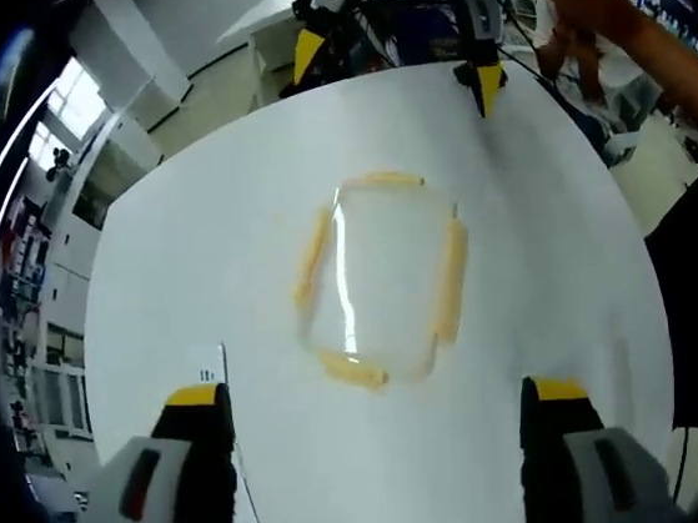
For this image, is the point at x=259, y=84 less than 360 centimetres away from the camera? yes
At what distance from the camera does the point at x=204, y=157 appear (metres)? 0.445 metres
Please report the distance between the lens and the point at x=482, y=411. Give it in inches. 7.5 inches
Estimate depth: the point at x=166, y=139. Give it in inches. 87.5 inches
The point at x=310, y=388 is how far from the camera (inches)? 9.5 inches
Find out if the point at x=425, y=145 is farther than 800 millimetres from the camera no
